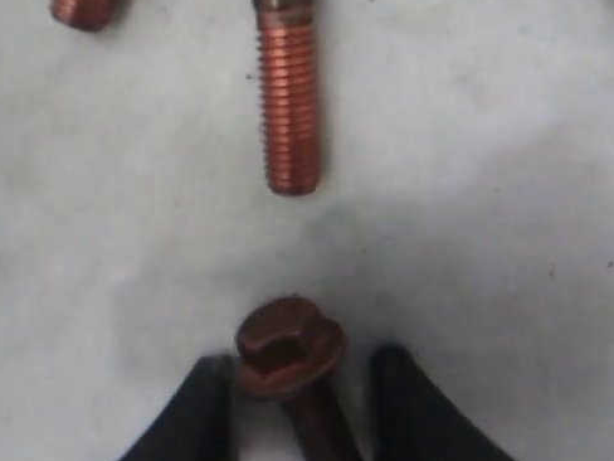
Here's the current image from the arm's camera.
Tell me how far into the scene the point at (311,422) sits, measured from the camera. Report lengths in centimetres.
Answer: 10.8 cm
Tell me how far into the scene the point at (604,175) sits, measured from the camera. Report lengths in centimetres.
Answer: 10.2 cm
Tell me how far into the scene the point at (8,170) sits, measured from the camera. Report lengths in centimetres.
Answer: 11.0 cm
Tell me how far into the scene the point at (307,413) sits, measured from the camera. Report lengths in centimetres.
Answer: 10.8 cm
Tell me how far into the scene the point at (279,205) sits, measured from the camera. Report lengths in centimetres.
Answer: 10.8 cm
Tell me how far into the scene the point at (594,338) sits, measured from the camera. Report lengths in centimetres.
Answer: 11.0 cm
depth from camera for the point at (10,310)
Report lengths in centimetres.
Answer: 11.7 cm
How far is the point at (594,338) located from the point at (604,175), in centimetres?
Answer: 2.9 cm
